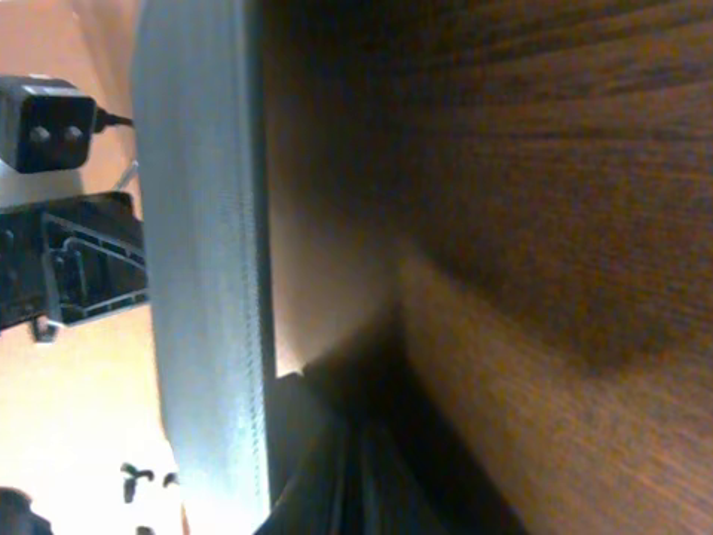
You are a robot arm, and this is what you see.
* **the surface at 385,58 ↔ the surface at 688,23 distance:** 69 millimetres
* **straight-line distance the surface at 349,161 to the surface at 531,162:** 70 millimetres
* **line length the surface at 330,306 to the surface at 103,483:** 946 millimetres
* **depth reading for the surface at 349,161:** 150 millimetres
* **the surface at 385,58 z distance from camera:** 117 millimetres
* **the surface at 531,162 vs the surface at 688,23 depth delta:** 29 millimetres
